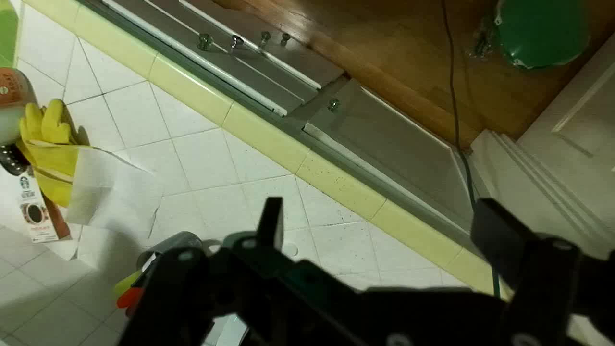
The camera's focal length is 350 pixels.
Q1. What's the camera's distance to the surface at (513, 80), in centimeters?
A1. 130.0 cm

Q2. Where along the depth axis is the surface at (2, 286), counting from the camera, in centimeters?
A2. 71.5 cm

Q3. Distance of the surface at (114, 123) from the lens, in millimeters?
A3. 677 mm

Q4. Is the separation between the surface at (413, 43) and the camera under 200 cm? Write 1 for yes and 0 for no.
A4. 1

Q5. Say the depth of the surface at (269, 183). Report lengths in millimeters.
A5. 644 mm

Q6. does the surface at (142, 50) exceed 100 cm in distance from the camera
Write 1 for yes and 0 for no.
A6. 0

